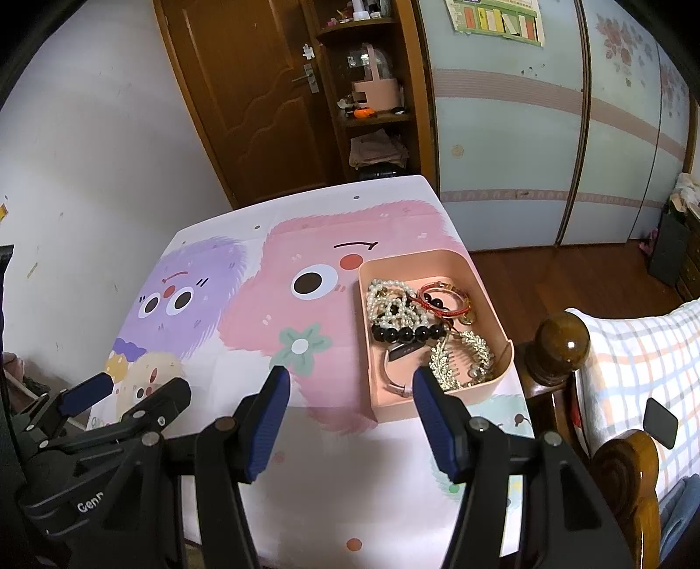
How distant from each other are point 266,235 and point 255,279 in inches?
4.97

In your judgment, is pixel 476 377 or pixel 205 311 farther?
pixel 205 311

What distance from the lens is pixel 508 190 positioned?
3.229ft

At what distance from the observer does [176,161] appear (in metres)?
1.14

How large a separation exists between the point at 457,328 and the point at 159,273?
0.61 metres

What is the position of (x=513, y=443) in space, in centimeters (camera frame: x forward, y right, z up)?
(6.5, 5.2, -4.5)

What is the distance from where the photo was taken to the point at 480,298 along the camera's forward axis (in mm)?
262

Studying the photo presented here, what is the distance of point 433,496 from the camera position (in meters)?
0.18

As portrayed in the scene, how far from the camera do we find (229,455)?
0.210 ft

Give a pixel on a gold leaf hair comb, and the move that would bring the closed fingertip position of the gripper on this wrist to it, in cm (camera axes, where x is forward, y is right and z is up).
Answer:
[463,358], offset (12.6, 11.6, -2.3)

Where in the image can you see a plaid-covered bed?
(638, 350)

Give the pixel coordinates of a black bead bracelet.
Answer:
(404,335)

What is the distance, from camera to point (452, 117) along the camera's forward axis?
771 mm

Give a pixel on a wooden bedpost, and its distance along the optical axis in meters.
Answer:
[561, 345], 0.329 meters

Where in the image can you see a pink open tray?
[489, 301]

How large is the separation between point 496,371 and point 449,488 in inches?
4.69

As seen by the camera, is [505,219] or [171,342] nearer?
[171,342]

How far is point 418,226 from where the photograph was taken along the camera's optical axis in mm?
420

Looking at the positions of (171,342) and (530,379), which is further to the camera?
(530,379)

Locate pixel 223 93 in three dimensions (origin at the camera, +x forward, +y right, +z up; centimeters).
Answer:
(112.3, -77.2, 126.2)

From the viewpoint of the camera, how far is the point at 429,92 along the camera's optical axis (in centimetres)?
70.2

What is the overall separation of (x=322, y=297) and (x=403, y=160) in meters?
1.12
